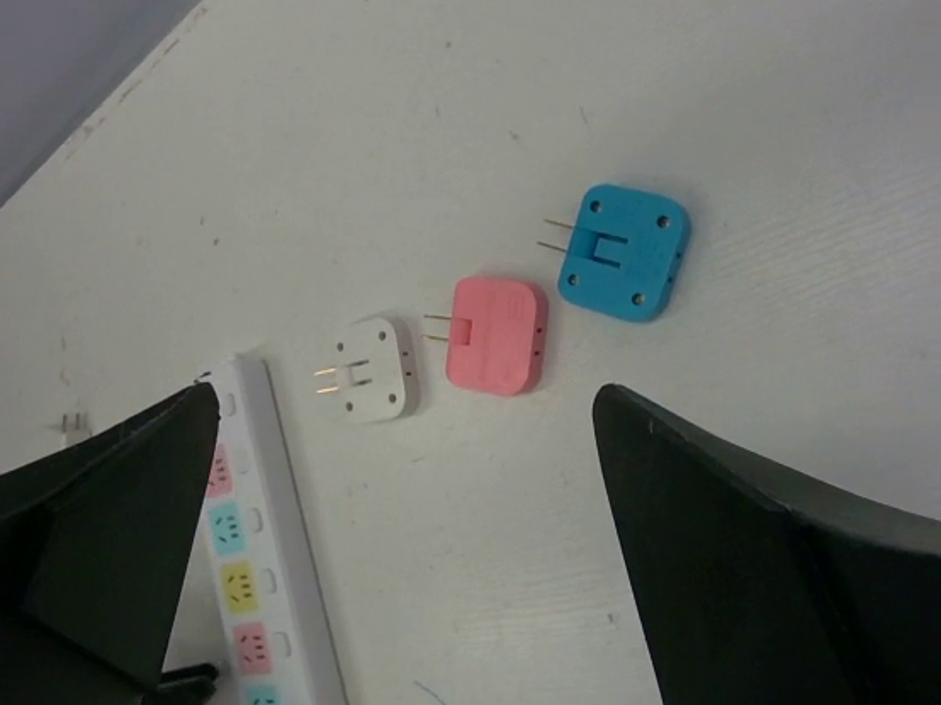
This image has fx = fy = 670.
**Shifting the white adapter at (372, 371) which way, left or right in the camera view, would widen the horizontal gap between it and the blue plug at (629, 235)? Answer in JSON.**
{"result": "left"}

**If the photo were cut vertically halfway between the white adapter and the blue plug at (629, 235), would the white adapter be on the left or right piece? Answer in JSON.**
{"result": "left"}

